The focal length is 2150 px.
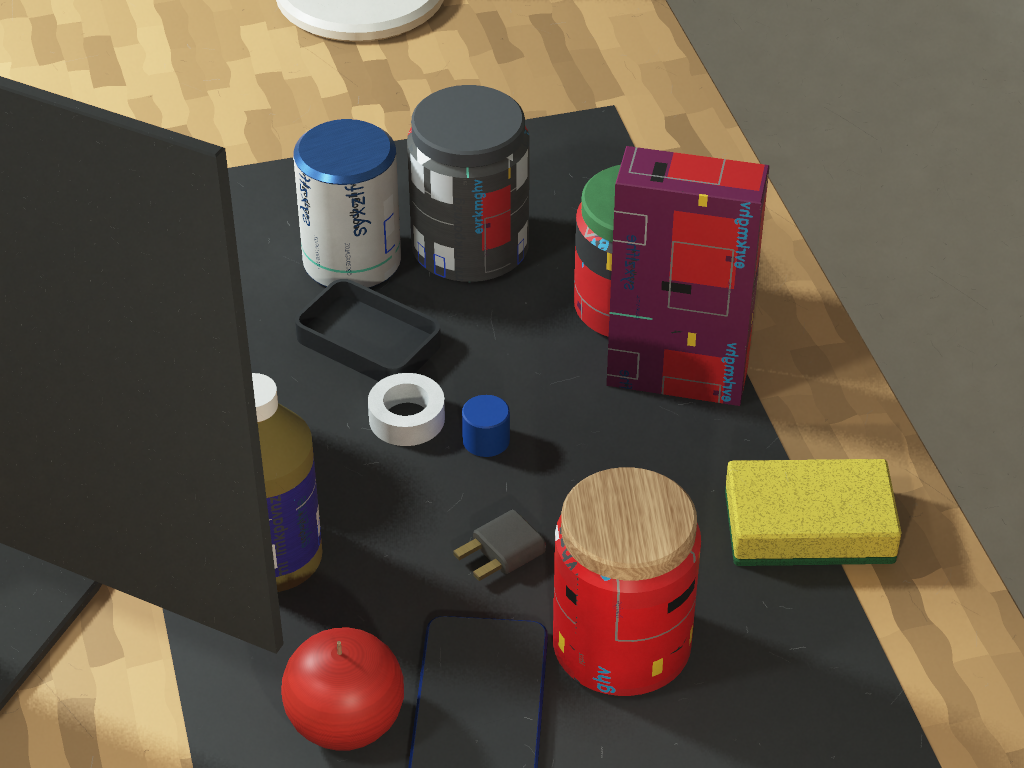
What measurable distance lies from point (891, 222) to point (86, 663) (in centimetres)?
185.5

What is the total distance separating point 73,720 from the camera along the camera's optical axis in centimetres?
132.0

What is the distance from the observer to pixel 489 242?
62.04 inches

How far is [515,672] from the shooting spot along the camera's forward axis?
52.57 inches

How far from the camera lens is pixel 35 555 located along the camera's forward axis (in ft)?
4.169

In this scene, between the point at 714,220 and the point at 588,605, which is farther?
the point at 714,220

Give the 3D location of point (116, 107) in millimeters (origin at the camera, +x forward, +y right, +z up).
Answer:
(1762, -325, 227)

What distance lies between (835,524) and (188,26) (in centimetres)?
77.4

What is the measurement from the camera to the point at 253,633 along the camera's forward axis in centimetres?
121.7

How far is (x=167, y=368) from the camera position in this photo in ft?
3.577

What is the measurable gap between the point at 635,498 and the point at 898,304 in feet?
5.398

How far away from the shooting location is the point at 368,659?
50.03 inches

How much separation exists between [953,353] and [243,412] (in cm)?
184.8

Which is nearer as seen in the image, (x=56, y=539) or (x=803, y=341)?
(x=56, y=539)

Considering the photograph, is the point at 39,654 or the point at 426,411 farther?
the point at 426,411

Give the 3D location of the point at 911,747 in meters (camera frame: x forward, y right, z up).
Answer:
(1.305, 0.243, -0.221)

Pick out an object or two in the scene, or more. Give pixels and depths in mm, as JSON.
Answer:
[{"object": "sponge", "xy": [812, 512], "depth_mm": 1402}]

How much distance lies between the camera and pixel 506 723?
1307 mm
